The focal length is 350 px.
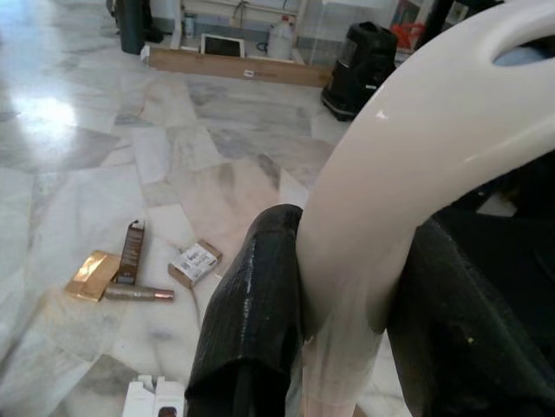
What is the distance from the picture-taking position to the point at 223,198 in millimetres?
1201

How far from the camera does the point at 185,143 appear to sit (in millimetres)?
1392

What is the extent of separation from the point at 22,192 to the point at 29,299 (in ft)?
1.302

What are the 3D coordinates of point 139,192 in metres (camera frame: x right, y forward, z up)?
(-0.457, 1.152, 0.035)

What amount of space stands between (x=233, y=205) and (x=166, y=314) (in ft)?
1.434

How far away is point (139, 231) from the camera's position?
38.43 inches

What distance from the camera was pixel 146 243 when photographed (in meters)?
1.006

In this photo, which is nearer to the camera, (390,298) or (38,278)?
(390,298)

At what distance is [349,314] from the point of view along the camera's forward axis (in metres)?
0.070

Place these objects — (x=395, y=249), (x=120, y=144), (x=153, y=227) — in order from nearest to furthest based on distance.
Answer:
(x=395, y=249) → (x=153, y=227) → (x=120, y=144)

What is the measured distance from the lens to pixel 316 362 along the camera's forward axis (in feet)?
0.286

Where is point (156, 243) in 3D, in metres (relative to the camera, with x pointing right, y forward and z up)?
(-0.351, 1.012, -0.118)

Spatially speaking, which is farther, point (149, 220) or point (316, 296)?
point (149, 220)

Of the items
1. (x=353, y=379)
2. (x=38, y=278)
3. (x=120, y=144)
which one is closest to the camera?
(x=353, y=379)

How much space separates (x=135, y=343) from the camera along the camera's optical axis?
2.629 feet

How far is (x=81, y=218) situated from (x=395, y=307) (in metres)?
1.137

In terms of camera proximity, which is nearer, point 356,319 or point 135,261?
point 356,319

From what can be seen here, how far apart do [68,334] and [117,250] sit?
24.7 cm

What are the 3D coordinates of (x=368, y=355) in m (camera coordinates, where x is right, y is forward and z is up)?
(0.023, 0.087, -0.038)

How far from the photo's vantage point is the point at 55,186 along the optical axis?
110.6 cm

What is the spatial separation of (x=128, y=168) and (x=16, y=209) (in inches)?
13.74

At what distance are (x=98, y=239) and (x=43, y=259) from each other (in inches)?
5.42

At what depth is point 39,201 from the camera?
3.447ft
